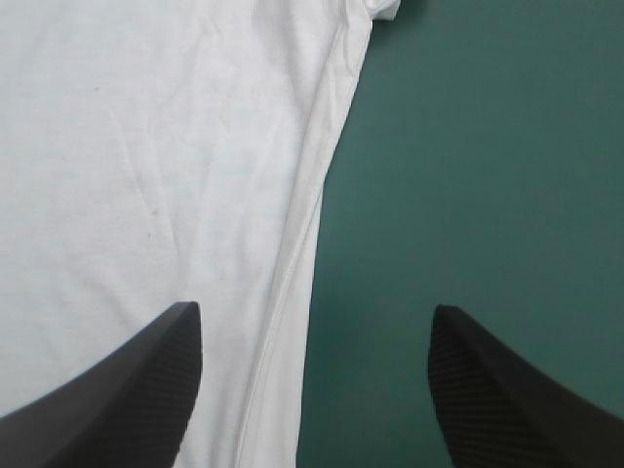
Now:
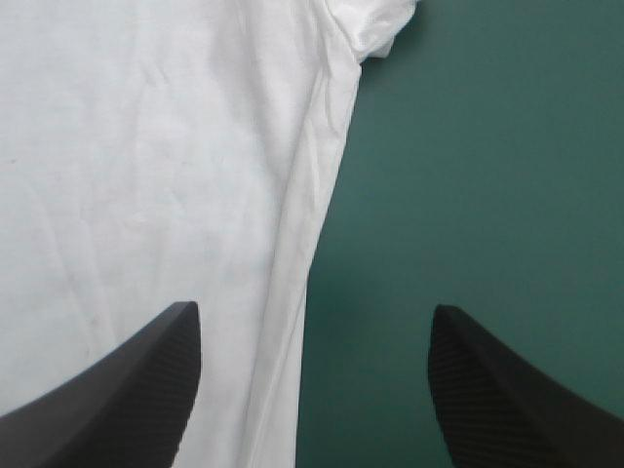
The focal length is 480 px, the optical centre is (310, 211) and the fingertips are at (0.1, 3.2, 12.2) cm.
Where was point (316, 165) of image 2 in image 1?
[334, 97]
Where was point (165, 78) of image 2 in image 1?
[217, 30]
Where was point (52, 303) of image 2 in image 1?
[123, 197]
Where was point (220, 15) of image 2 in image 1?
out of view
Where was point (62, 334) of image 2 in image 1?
[131, 221]
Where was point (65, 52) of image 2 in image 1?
[141, 8]
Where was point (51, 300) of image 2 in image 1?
[122, 195]
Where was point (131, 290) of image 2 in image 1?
[185, 190]
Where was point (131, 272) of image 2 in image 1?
[185, 177]
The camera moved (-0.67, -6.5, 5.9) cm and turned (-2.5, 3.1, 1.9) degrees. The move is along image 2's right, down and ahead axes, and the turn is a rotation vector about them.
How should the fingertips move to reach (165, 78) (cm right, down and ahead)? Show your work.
In image 1: (217, 30)
Lens distortion: small
Without the rotation = (217, 30) rotated by (2.5, -3.1, -1.9) degrees = (181, 7)
Disparity in y = 7 − 78 = -71 px
Pixels from centre = 7 − 211 = -204 px
Depth = (focal length × move down − pixels from centre × move ahead) / disparity = (480 × (-6.5) − (-204) × 5.9) / (-71) = (-3120 − (-1203.6)) / (-71) = -1916.4 / (-71) = 27.0 cm
Right of the camera = (x − centre x) × depth / focal length = (165 − 310) × 27.0 / 480 = -8.2 cm
Down from the camera = (y − centre y) × depth / focal length = (78 − 211) × 27.0 / 480 = -7.5 cm
Offset = (right, down, depth) − fingertips = (-8.2, -7.5, 27.0) − (0.1, 3.2, 12.2) = (-8.3, -10.7, 14.8) cm
Between the fingers? no
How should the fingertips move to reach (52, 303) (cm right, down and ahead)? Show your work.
In image 1: (123, 197)
Lens distortion: small
Without the rotation = (123, 197) rotated by (2.5, -3.1, -1.9) degrees = (91, 182)
Disparity in y = 182 − 303 = -121 px
Pixels from centre = 182 − 211 = -29 px
Depth = (focal length × move down − pixels from centre × move ahead) / disparity = (480 × (-6.5) − (-29) × 5.9) / (-121) = (-3120 − (-171.1)) / (-121) = -2948.9 / (-121) = 24.4 cm
Right of the camera = (x − centre x) × depth / focal length = (52 − 310) × 24.4 / 480 = -13.1 cm
Down from the camera = (y − centre y) × depth / focal length = (303 − 211) × 24.4 / 480 = 4.7 cm
Offset = (right, down, depth) − fingertips = (-13.1, 4.7, 24.4) − (0.1, 3.2, 12.2) = (-13.2, 1.5, 12.2) cm
Between the fingers? no
